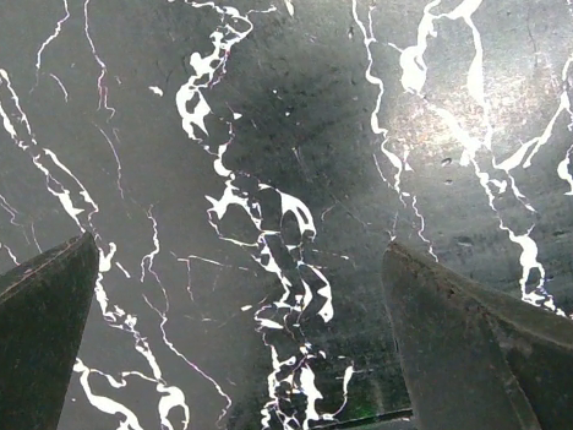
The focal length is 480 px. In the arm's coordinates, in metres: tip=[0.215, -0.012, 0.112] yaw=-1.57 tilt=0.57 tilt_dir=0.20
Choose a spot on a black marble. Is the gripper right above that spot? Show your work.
Black marble: pixel (257, 86)
Where the gripper would land: (265, 164)
Gap right in the picture ≈ -0.004 m
Gap up in the picture ≈ 0.039 m
Picture right, in the arm's axes = (cos(yaw), sin(yaw)) = (cos(-1.57), sin(-1.57)) = (0.001, -1.000)
Picture up, in the arm's axes = (-sin(yaw), cos(yaw)) = (1.000, 0.001)
Move = gap right × picture right + gap up × picture up = -0.004 × (0.001, -1.000) + 0.039 × (1.000, 0.001) = (0.039, 0.004) m
Goal = tip + move = (0.215, -0.012) + (0.039, 0.004) = (0.254, -0.008) m
Distance to move = √(0.039² + 0.004²) = 0.039 m
Lined up (within 0.02 m)? 0.039 ≥ 0.02, so no
